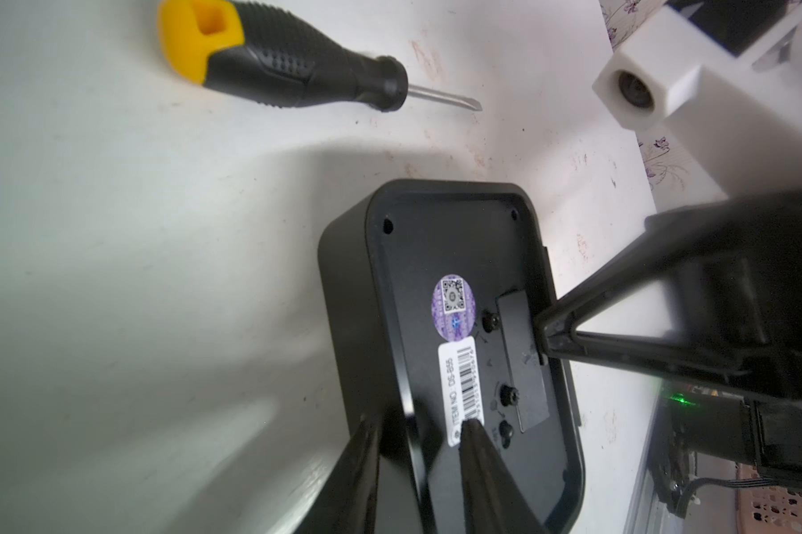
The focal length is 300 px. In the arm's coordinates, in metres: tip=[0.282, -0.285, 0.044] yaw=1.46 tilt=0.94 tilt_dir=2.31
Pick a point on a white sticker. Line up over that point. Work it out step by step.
White sticker: pixel (459, 362)
Going straight down, the gripper lands at: (422, 432)
Error right in the picture: about 0.014 m
Error up in the picture: about 0.019 m
Picture right, in the arm's axes = (cos(yaw), sin(yaw)) = (cos(1.46), sin(1.46)) = (0.111, 0.994)
Picture up, in the arm's axes = (-sin(yaw), cos(yaw)) = (-0.994, 0.111)
Move = error right * picture right + error up * picture up = 0.014 * (0.111, 0.994) + 0.019 * (-0.994, 0.111) = (-0.017, 0.016) m
New position = tip + move = (0.282, -0.285) + (-0.017, 0.016) = (0.265, -0.269) m
Distance to move = sqrt((-0.017)^2 + 0.016^2) = 0.023 m
Lined up before the move (within 0.02 m)? 0.023 >= 0.02, so no
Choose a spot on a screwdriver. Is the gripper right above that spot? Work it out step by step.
Screwdriver: pixel (242, 49)
Going straight down, the gripper lands at: (422, 432)
Error right in the picture: about -0.058 m
Error up in the picture: about 0.103 m
Picture right, in the arm's axes = (cos(yaw), sin(yaw)) = (cos(1.46), sin(1.46)) = (0.111, 0.994)
Picture up, in the arm's axes = (-sin(yaw), cos(yaw)) = (-0.994, 0.111)
Move = error right * picture right + error up * picture up = -0.058 * (0.111, 0.994) + 0.103 * (-0.994, 0.111) = (-0.109, -0.046) m
New position = tip + move = (0.282, -0.285) + (-0.109, -0.046) = (0.173, -0.331) m
Distance to move = sqrt((-0.109)^2 + (-0.046)^2) = 0.118 m
Lined up (within 0.02 m)? 0.118 >= 0.02, so no
